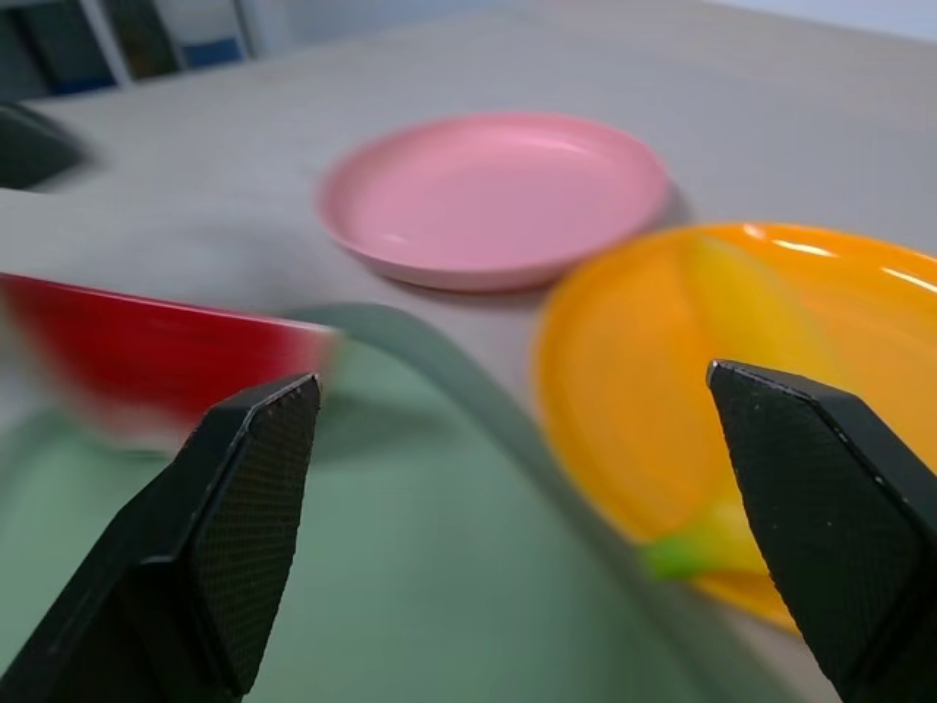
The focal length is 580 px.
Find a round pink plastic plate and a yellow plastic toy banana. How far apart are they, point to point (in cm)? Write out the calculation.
Round pink plastic plate: pixel (479, 201), depth ≈ 34.6 cm
Yellow plastic toy banana: pixel (756, 321), depth ≈ 22.1 cm
Gap in the image plane ≈ 12.9 cm
Depth gap = 34.6 - 22.1 = 12.5 cm
Distance = √(gap in the image plane² + depth gap²) = √(12.9² + 12.5²) = 18.0 cm
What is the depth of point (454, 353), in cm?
24.4
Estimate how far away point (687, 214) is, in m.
0.313
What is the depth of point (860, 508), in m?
0.065
